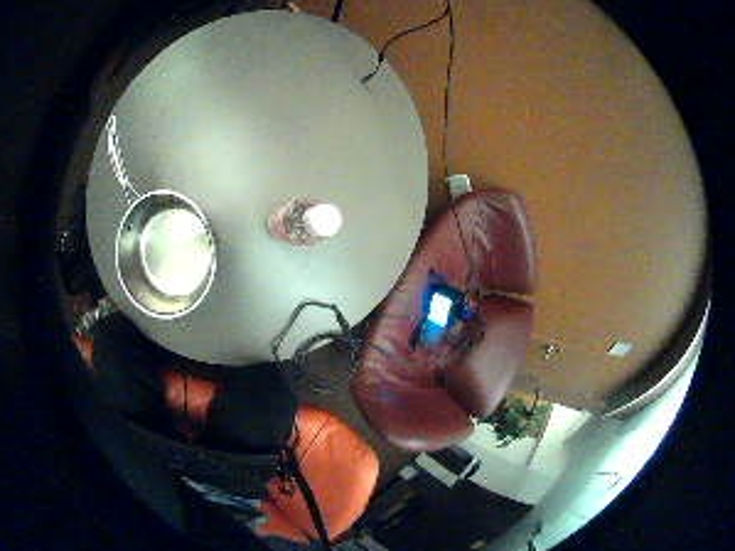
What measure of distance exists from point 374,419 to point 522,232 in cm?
72.8

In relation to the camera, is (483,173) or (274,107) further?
(483,173)

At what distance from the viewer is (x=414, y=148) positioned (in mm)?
480

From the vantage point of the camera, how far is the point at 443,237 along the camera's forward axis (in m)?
0.577

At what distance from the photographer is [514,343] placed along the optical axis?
2.111ft

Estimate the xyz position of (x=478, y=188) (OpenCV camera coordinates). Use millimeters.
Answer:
(431, -336, 603)

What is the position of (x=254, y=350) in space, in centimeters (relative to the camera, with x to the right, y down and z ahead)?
(-23.1, 15.6, 33.2)

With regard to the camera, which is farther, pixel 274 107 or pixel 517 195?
pixel 517 195

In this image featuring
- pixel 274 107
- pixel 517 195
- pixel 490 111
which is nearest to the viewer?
pixel 274 107

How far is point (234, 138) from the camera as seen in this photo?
236mm

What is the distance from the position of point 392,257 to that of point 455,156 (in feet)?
1.606

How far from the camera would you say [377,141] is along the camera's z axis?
40.5cm

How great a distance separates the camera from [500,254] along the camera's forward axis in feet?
2.021

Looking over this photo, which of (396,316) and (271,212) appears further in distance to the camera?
(396,316)

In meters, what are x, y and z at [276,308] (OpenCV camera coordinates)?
(-0.182, 0.068, 0.349)

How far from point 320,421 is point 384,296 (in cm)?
37.4

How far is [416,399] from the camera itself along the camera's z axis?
0.466 m

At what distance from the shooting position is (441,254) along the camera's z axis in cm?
57.8

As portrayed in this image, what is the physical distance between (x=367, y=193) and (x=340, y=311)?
11.45 inches

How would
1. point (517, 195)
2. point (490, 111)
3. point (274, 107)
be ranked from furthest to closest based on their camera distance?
point (517, 195), point (490, 111), point (274, 107)

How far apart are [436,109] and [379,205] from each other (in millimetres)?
436

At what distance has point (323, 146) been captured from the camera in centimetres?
33.7

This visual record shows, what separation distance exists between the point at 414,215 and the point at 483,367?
68.0cm
